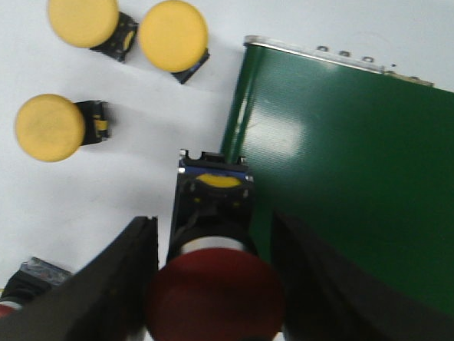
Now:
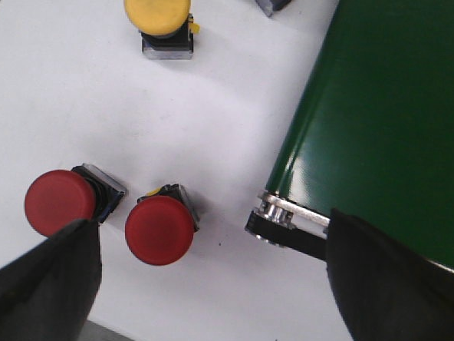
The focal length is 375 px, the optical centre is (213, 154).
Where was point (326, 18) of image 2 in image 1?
[238, 75]
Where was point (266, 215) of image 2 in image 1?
hidden
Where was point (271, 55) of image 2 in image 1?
[189, 122]
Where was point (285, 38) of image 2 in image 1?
[201, 102]
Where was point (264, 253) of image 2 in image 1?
hidden
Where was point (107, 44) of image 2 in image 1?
hidden
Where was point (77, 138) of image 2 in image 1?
[12, 234]
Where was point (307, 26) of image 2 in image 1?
[220, 87]
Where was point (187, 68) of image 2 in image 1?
[108, 147]
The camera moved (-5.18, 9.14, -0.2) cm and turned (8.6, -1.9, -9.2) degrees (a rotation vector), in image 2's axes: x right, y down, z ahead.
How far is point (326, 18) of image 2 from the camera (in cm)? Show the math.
Same point in image 1: (238, 75)
Lens distortion: small
Without the rotation = (238, 75) rotated by (-8.6, 1.9, 9.2) degrees = (258, 138)
Parallax in y = 138 - 18 = 120 px
Pixels from centre = 138 - 154 = -16 px
Depth = (focal length * move down - pixels from centre * move ahead) / parallax = (375 * 9.14 - (-16) * (-0.2)) / 120 = (3427.5 - 3.2) / 120 = 3424.3 / 120 = 28.5 cm
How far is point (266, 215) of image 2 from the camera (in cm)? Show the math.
Same point in image 1: hidden, so can't triangulate
Estimated depth ≈ 21.5 cm
